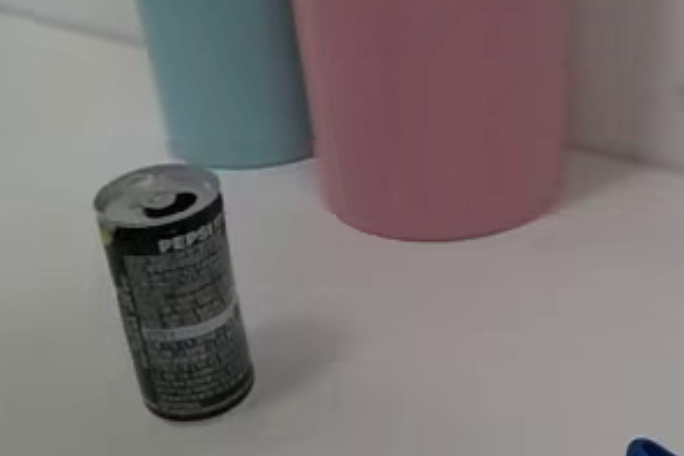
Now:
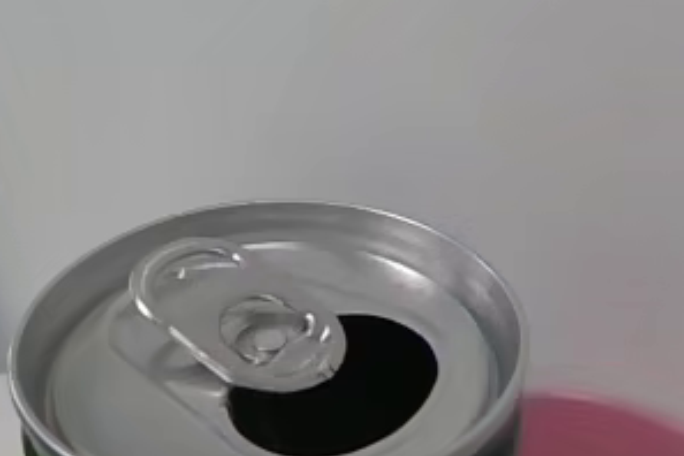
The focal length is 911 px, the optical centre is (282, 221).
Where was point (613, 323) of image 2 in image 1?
out of view
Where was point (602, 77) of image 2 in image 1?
out of view
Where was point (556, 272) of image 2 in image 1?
out of view
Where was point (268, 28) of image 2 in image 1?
out of view
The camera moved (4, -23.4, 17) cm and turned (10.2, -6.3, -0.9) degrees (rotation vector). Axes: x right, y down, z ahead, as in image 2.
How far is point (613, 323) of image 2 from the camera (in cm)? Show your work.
Match in image 1: out of view, so can't triangulate
Depth ≈ 37.0 cm
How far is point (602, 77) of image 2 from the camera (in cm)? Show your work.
Match in image 1: out of view, so can't triangulate
Depth ≈ 34.2 cm
